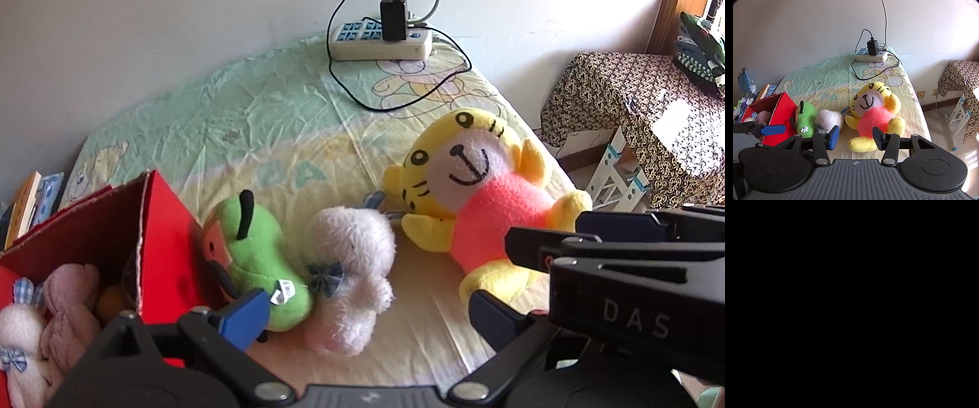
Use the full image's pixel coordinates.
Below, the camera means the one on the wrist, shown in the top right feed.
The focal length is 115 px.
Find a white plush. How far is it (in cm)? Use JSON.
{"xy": [828, 120], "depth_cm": 27.0}
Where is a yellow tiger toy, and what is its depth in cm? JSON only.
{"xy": [871, 114], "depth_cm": 24.9}
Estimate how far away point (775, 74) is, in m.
0.741
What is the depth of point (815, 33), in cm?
55.2
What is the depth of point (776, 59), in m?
0.650
